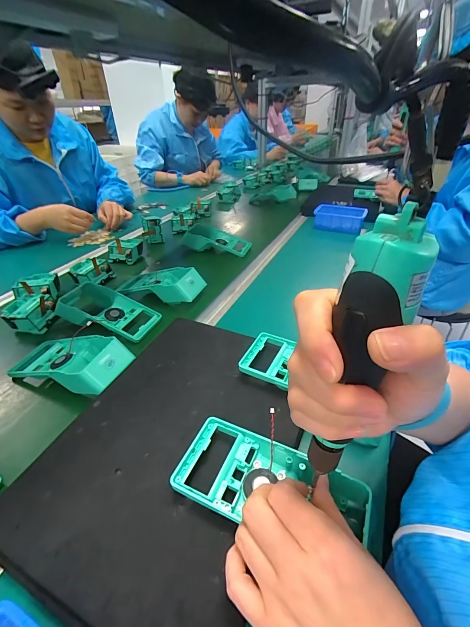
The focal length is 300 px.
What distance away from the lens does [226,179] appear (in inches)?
56.72

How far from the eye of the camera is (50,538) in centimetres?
24.9

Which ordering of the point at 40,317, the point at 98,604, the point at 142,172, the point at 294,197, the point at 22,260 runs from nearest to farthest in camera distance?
the point at 98,604
the point at 40,317
the point at 22,260
the point at 294,197
the point at 142,172

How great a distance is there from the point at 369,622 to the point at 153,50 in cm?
103.9

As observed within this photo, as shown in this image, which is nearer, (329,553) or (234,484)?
(329,553)

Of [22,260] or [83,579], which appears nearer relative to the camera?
[83,579]

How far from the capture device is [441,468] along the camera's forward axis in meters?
0.26

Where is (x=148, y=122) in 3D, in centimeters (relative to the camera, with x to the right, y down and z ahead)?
(-37.0, -82.2, 128.9)

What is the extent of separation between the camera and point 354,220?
87.9 cm

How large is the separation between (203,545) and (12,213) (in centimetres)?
99.5

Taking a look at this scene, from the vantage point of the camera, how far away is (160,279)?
65.4cm

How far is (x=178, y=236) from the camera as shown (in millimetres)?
930

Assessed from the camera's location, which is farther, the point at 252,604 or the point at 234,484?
the point at 234,484

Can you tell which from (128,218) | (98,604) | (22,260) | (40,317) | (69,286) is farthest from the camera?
(128,218)

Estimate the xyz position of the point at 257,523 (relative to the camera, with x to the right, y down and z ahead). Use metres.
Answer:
(0.015, 0.140, 0.201)

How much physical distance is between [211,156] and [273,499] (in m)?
1.72

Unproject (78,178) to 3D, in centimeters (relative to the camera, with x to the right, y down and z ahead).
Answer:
(-53.7, -46.4, 103.1)

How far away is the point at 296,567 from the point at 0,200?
3.629 feet

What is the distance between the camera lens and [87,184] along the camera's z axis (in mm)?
1062

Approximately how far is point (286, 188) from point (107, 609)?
1241 mm

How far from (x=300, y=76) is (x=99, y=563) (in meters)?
2.00

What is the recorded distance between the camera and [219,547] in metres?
0.25

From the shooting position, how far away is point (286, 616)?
0.571ft
